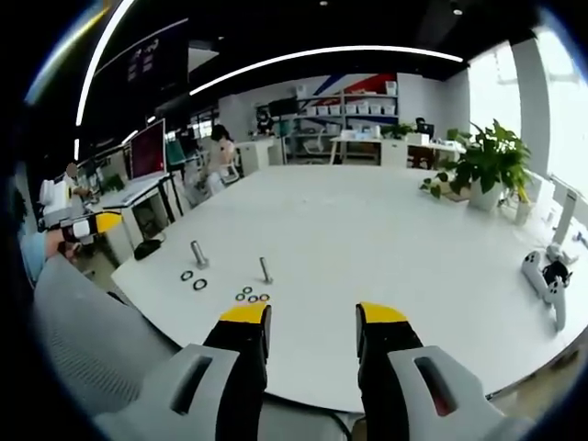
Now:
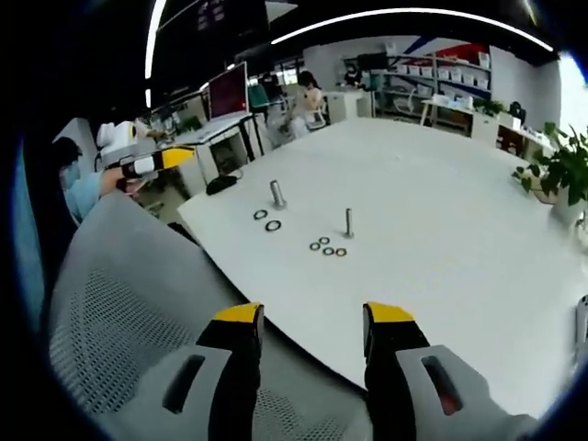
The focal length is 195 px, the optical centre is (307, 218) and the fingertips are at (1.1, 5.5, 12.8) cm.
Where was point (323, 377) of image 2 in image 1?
[283, 408]
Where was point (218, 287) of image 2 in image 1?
[163, 349]
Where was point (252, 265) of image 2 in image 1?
[188, 324]
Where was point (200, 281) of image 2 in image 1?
[145, 345]
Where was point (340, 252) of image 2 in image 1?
[263, 298]
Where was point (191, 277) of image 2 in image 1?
[137, 341]
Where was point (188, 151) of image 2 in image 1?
[117, 215]
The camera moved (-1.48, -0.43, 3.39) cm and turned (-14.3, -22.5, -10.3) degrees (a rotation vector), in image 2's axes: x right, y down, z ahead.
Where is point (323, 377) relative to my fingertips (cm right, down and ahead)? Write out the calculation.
In image 1: (283, 408)
Lens distortion: too large to triangulate
Depth ≈ 17.6 cm
Right of the camera ≈ 2.0 cm
Down from the camera ≈ 19.1 cm
Offset = (right, down, depth) − fingertips = (2.0, 19.1, 17.6) − (1.1, 5.5, 12.8) = (0.9, 13.6, 4.8) cm
Is that point where the fingertips would close? no
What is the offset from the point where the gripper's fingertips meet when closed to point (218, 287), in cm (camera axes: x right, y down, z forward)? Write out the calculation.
In image 1: (163, 349)
Lens distortion: too large to triangulate
Depth ≈ 30.9 cm
Right of the camera ≈ -16.1 cm
Down from the camera ≈ 12.4 cm
Offset = (right, down, depth) − fingertips = (-16.1, 12.4, 30.9) − (1.1, 5.5, 12.8) = (-17.2, 6.9, 18.1) cm
Is that point where the fingertips would close? no
